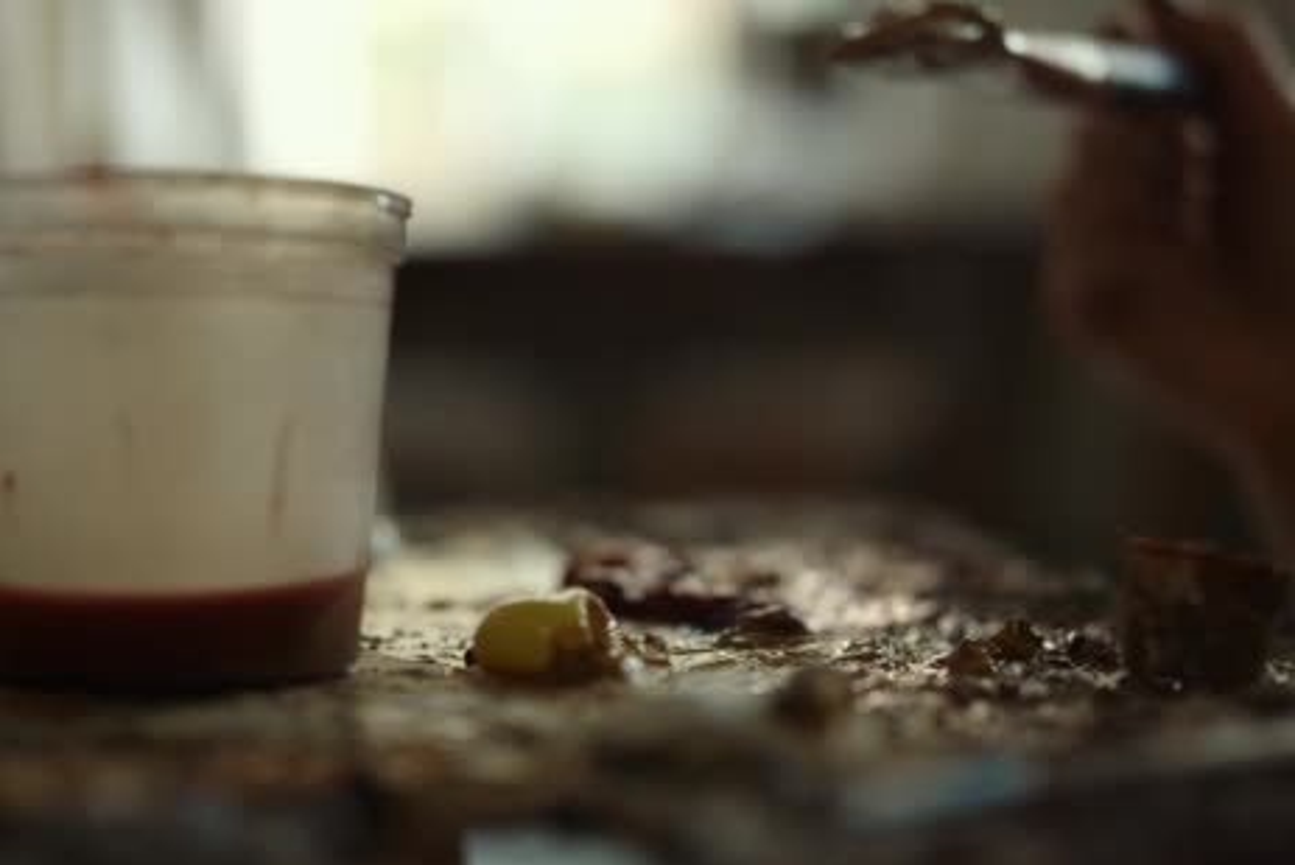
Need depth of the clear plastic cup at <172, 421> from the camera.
around 58.0 cm
